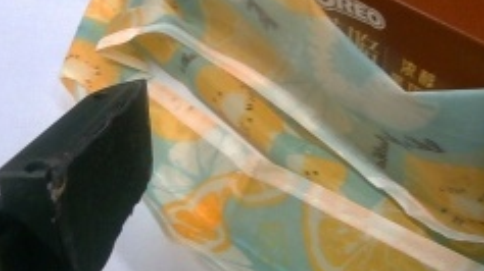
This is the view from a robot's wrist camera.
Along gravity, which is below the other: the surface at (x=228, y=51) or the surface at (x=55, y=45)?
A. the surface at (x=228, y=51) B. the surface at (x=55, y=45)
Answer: B
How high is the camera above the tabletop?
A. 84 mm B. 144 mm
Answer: B
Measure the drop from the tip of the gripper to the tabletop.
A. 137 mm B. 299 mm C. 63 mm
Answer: C
